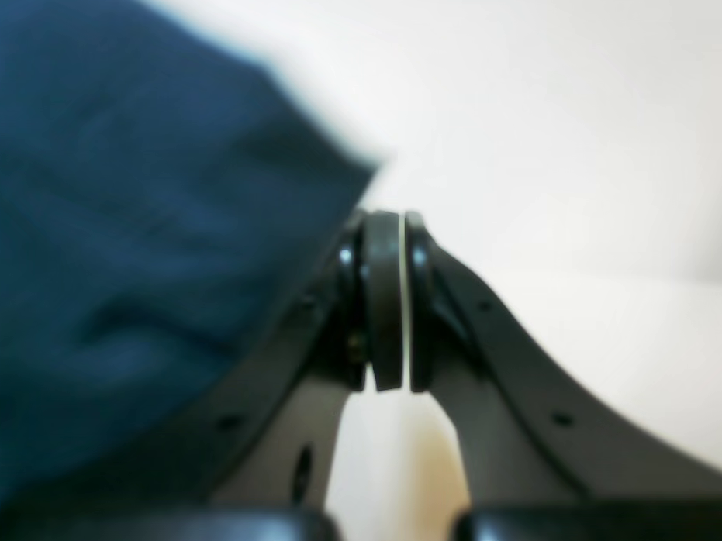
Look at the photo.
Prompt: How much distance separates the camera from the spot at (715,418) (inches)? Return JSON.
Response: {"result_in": 8}

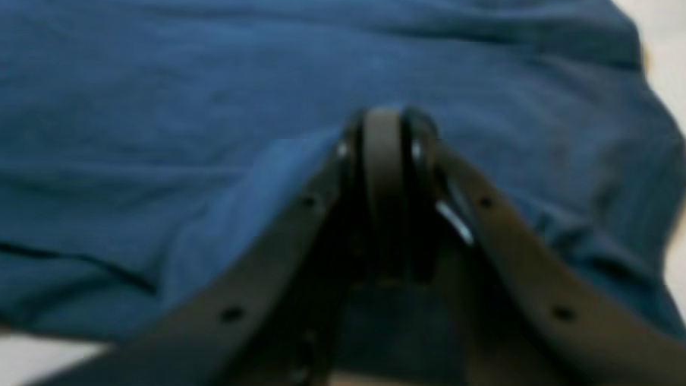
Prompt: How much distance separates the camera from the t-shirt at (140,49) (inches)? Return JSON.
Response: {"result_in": 12}

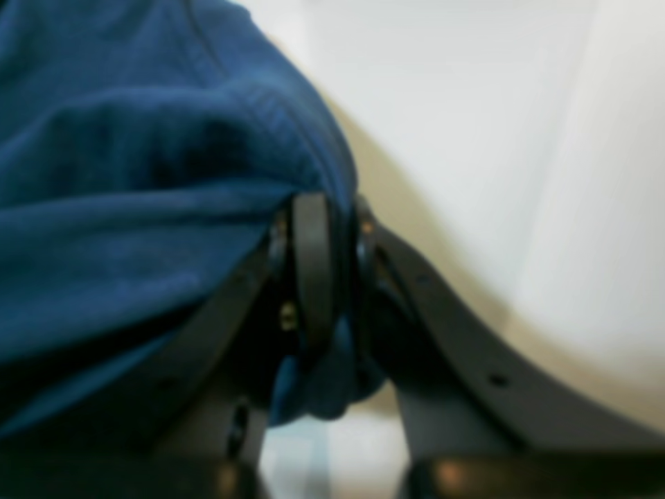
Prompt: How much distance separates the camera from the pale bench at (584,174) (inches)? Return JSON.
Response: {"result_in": 7}

